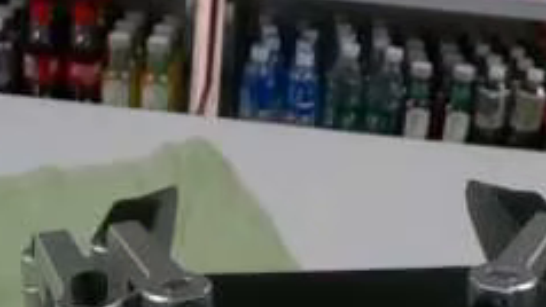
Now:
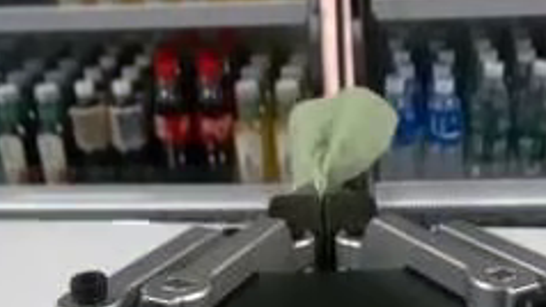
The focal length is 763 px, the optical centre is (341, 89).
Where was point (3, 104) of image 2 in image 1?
out of view
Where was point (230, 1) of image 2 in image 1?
out of view
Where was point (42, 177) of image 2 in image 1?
out of view
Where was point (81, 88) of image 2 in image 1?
out of view
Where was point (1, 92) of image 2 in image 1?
out of view
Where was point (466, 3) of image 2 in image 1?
out of view
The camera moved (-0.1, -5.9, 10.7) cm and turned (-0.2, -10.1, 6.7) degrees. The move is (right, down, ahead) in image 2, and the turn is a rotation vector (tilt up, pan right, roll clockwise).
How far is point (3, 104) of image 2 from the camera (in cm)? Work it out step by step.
Match in image 1: out of view, so can't triangulate
Estimated depth: about 133.9 cm
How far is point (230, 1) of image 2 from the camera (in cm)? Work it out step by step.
Match in image 1: out of view, so can't triangulate
Estimated depth: about 125.6 cm
